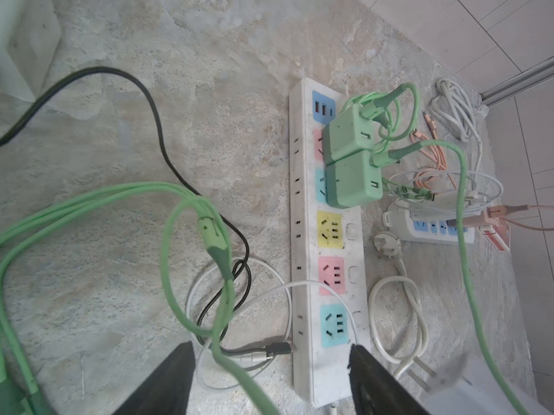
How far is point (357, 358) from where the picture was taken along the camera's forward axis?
8.2 cm

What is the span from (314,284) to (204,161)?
0.481 ft

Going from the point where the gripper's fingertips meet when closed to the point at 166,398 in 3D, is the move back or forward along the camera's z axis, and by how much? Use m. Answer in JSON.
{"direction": "back", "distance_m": 0.027}

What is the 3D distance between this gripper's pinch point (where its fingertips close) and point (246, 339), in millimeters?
124

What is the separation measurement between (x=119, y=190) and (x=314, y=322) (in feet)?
0.622

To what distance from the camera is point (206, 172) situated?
213 millimetres

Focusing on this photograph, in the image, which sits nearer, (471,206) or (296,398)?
(296,398)

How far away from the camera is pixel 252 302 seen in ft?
0.686

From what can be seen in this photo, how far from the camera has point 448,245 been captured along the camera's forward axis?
1.355ft

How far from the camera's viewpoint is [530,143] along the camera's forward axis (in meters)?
0.603

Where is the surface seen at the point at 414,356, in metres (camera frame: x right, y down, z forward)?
(0.169, 0.171, 0.278)

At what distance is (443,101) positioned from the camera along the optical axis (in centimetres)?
51.1

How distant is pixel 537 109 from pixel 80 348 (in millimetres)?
947

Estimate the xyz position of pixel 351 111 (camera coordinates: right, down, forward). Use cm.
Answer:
(6.9, -8.3, 22.3)

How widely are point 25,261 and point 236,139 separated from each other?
179 mm

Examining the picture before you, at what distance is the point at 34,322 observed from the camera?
0.448ft

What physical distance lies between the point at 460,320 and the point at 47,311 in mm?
527

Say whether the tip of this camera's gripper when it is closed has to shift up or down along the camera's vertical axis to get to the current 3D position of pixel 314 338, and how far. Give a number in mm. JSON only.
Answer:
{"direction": "down", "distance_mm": 53}

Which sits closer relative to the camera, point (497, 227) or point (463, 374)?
point (463, 374)

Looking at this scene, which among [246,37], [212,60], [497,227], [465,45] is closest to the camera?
[212,60]

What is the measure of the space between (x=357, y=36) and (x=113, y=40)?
1.149 feet

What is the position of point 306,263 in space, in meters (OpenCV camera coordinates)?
(0.027, 0.049, 0.215)

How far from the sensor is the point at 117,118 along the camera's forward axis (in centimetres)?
18.5

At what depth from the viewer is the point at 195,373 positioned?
0.571ft

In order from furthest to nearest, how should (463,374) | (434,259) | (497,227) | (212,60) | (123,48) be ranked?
1. (497,227)
2. (434,259)
3. (212,60)
4. (123,48)
5. (463,374)

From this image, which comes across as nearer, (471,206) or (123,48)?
(123,48)

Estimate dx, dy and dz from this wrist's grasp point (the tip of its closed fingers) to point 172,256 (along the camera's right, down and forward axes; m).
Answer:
(-0.081, -0.019, 0.093)
